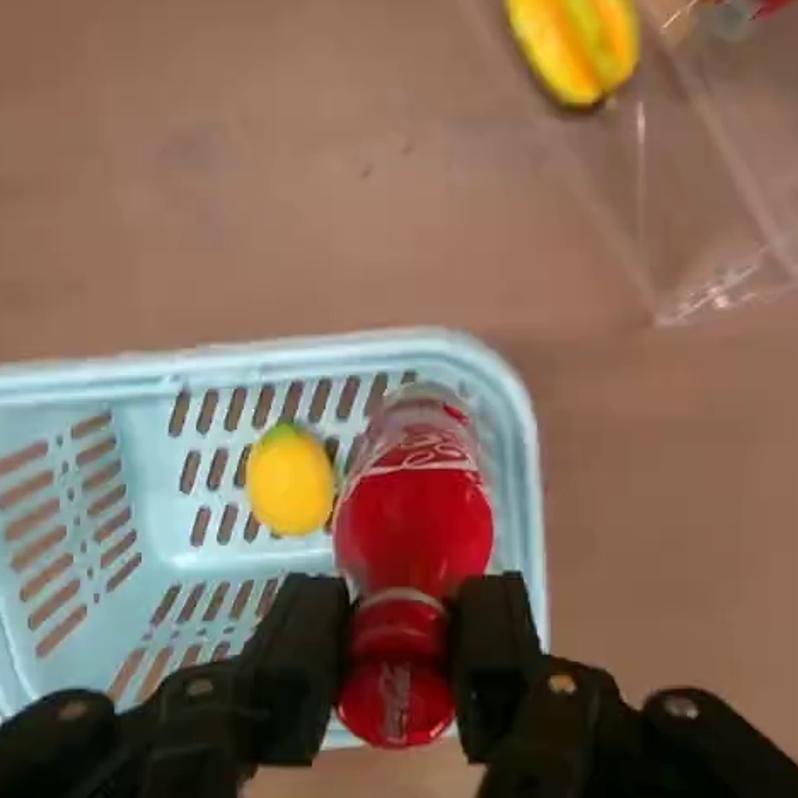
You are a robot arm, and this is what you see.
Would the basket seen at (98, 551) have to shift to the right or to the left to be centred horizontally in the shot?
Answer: right
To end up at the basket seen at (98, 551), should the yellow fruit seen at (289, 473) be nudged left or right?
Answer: left
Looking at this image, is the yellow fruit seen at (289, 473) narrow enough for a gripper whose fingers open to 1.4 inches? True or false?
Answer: false
